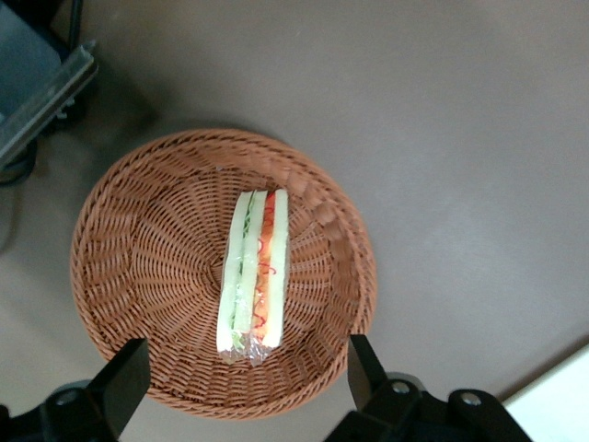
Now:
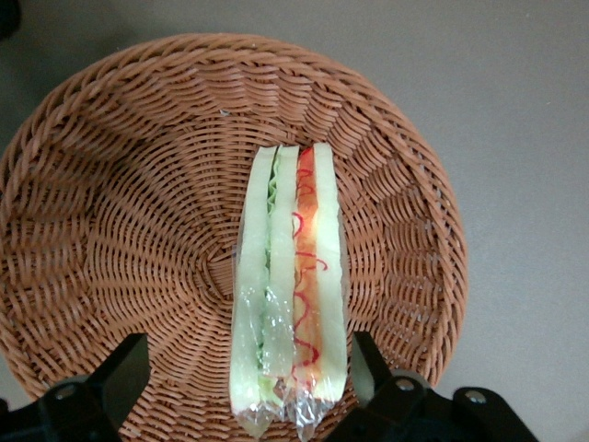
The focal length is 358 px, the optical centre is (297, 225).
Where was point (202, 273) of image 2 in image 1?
[207, 273]
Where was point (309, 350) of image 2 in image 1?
[260, 319]
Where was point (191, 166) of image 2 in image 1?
[198, 203]
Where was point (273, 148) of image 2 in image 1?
[250, 193]
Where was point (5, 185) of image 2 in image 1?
[86, 222]
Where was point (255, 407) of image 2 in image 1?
[229, 349]
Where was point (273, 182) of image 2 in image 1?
[248, 218]
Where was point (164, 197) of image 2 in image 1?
[181, 224]
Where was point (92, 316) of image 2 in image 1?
[135, 302]
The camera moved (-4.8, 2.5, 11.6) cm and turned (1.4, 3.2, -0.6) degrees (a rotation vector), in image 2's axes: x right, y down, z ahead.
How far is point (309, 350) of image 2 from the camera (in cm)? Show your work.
In image 1: (260, 319)
Lens distortion: small
With the camera's turn undone = (260, 319) rotated by (-1.4, -3.2, 0.6) degrees = (238, 329)
Parallax in x = 238 - 309 = -71 px
Pixels from centre = 238 - 297 = -59 px
Depth = (focal length * move right - pixels from centre * move ahead) / parallax = (358 * (-4.8) - (-59) * 11.6) / (-71) = (-1718.4 - (-684.4)) / (-71) = -1034 / (-71) = 14.6 cm
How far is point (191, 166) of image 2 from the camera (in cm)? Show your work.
In image 1: (198, 203)
Lens distortion: small
With the camera's turn undone = (198, 203) rotated by (-1.4, -3.2, 0.6) degrees = (176, 210)
Parallax in y = 210 - 166 = 44 px
Pixels from centre = 210 - 225 = -15 px
Depth = (focal length * move down - pixels from centre * move ahead) / parallax = (358 * 2.5 - (-15) * 11.6) / 44 = (895 - (-174)) / 44 = 1069 / 44 = 24.3 cm
